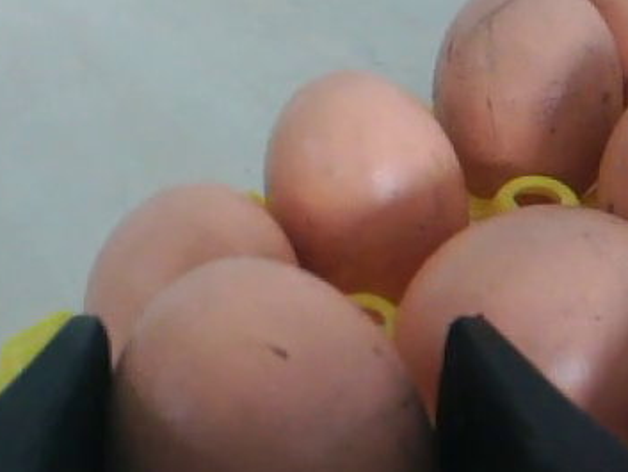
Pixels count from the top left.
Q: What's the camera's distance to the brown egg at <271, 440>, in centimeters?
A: 9.6 cm
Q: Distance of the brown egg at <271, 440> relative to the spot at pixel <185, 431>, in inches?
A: 0.4 in
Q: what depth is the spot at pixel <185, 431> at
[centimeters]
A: 9.8 cm
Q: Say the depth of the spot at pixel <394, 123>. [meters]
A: 0.177 m
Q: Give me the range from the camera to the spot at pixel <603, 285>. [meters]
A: 0.142 m
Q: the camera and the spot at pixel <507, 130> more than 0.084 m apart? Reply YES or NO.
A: YES
